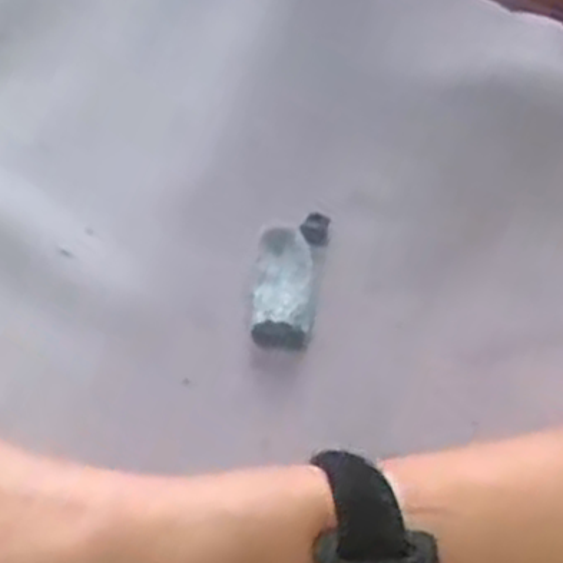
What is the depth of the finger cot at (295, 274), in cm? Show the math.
Edge pixels: (310, 212), (285, 351)
Physical span: about 5.9 cm
Span in the image = sqrt((310 - 285)^2 + (351 - 212)^2) = 141 px
Focal length: about 1070 px
Distance from the camera = focal length * physical span / span in the image = 1070 * 5.9 / 141 = 44.8 cm
